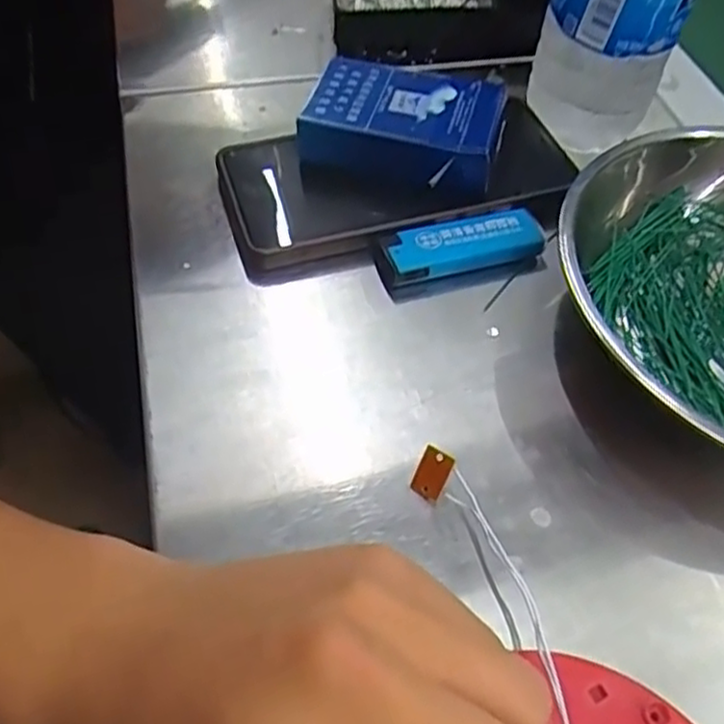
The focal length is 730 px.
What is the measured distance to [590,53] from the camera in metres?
0.336

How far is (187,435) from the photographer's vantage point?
0.894 ft

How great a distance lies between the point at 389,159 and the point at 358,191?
0.084 feet

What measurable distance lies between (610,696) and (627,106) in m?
0.276

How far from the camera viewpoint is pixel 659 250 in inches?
13.01

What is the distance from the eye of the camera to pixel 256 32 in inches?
17.33

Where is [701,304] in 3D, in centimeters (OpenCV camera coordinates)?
(14.8, -2.5, 31.6)

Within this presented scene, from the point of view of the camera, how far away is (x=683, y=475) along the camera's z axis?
32.4 centimetres

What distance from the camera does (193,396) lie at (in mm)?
285

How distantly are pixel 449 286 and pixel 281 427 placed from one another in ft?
0.348

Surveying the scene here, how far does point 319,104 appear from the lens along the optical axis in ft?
1.105

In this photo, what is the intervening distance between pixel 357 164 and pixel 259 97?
0.323 feet

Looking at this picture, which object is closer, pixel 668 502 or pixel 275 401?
pixel 275 401

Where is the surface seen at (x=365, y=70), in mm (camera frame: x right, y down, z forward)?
(2, -142, 352)

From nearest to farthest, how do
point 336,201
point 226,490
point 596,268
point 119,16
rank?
point 226,490 < point 596,268 < point 336,201 < point 119,16

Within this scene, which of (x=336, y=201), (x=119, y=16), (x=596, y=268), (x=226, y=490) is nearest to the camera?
(x=226, y=490)

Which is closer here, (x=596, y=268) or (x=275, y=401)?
(x=275, y=401)

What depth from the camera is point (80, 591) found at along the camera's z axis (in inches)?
7.84

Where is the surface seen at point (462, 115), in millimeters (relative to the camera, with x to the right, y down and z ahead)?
(47, -114, 336)

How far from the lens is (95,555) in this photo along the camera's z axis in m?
0.212

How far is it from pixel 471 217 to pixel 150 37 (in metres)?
0.373

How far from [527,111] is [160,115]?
0.663ft
